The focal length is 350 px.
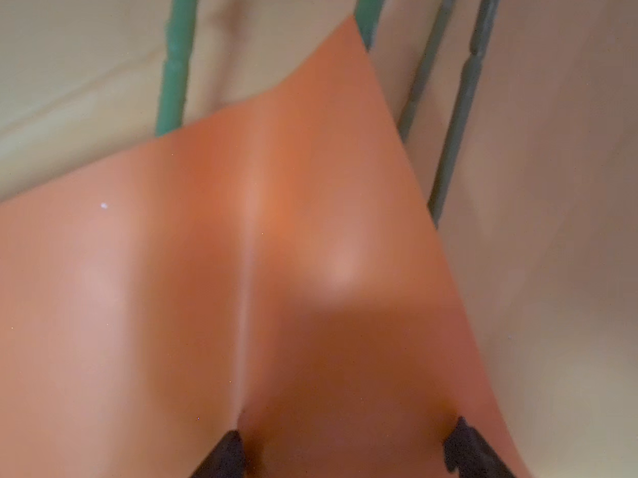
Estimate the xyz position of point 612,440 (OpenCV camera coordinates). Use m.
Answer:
(0.098, 0.063, 0.104)

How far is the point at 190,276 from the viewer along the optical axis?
9.2cm

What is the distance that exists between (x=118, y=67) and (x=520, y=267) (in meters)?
0.117

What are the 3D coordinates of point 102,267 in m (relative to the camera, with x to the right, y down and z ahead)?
(-0.052, 0.007, 0.091)

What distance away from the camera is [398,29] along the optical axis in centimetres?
9.0

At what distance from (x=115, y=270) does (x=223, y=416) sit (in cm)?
4.6

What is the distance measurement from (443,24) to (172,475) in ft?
0.443

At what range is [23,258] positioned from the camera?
9.0 cm

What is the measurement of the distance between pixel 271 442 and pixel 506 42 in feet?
0.394

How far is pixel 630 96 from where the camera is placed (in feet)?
0.305

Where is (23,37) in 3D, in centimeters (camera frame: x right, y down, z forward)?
(-6.7, -4.3, 8.8)

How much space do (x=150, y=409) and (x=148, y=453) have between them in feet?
0.040

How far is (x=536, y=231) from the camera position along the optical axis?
9.6 centimetres

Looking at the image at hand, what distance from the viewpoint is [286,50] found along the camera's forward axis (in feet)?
0.294

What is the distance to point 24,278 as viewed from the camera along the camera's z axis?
90 millimetres

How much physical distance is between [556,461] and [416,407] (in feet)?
0.189

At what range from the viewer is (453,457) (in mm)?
89

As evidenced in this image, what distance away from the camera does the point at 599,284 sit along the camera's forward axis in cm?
9.8
